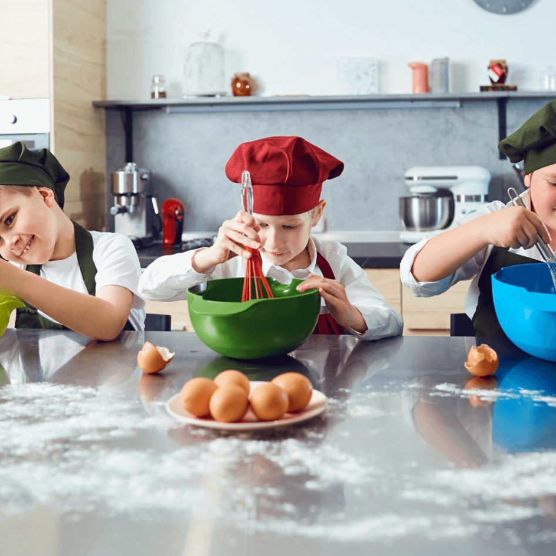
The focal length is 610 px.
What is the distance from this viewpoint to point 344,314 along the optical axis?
43.4 inches

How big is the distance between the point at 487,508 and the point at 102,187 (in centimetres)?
280

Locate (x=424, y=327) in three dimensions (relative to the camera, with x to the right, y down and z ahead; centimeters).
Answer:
(56, 19, 232)

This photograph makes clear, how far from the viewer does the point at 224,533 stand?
0.46 meters

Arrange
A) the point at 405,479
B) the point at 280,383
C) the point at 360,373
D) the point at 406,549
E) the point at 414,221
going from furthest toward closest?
the point at 414,221
the point at 360,373
the point at 280,383
the point at 405,479
the point at 406,549

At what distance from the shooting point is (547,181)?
1164 mm

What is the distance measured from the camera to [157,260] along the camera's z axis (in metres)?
1.27

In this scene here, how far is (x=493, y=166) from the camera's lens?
9.20 feet

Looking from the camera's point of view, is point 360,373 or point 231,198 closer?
point 360,373

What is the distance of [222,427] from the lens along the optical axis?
0.64 metres

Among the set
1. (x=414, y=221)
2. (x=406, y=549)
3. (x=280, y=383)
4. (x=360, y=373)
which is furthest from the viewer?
(x=414, y=221)

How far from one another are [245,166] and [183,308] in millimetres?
1236

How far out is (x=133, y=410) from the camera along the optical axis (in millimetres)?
729

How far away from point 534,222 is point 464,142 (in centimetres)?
199

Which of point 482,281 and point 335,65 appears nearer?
point 482,281

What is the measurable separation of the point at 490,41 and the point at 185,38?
1402 millimetres

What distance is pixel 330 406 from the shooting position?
737mm

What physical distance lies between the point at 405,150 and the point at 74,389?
92.1 inches

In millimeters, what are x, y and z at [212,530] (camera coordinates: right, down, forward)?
(-49, 190, 463)

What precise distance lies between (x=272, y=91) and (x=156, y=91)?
21.1 inches

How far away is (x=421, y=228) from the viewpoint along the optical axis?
8.48 ft

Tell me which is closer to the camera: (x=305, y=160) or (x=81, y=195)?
(x=305, y=160)

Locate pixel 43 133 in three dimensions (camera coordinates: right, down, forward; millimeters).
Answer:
(-969, -597, 2536)
